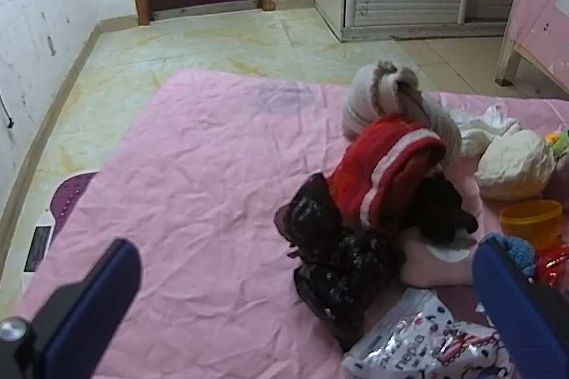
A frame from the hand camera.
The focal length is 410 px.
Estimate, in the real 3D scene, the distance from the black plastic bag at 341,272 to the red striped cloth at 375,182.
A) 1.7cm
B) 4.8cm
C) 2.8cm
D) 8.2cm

B

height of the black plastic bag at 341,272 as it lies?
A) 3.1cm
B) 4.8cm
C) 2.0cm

B

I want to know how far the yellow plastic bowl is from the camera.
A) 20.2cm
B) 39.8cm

A

